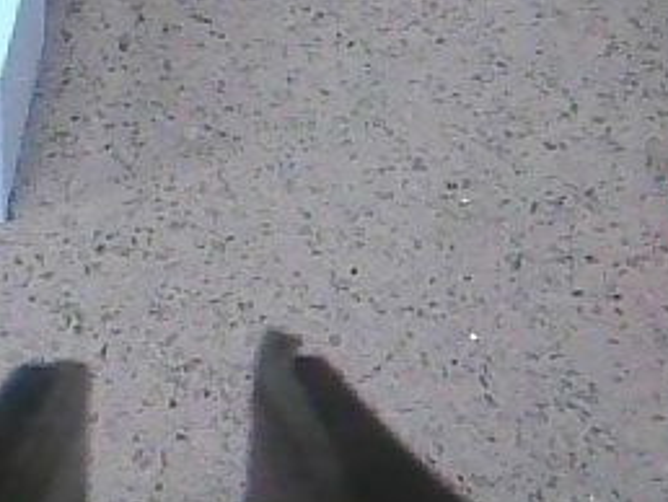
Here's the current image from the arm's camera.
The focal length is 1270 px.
Input: How far does the camera sit from point <366, 332> in mm?
Output: 308
Input: camera to point <645, 482> distance pls
Measure in mm.
Output: 304
Input: How much farther into the scene does point <604, 99> lie than point <198, 386> in mm?
Output: 66
Input: What is the depth value of point <9, 436> in mm?
Output: 99
Input: What's the depth to point <102, 164> in mm?
Output: 316
